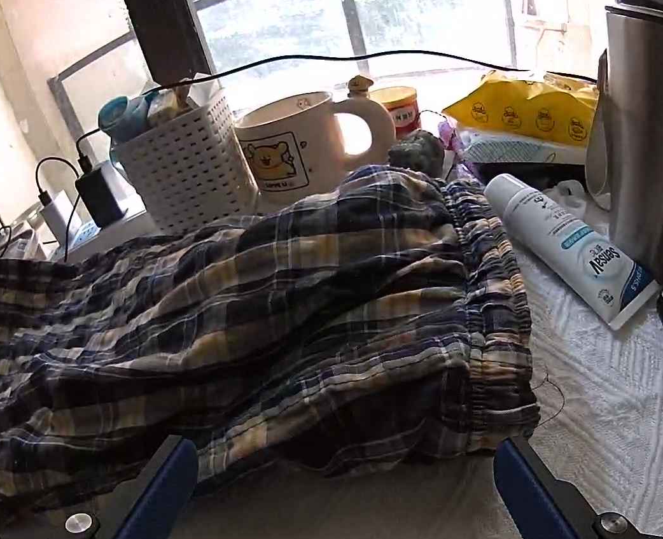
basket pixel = (188, 164)
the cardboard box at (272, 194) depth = Not in view
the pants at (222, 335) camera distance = 15.4cm
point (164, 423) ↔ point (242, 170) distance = 25.7cm
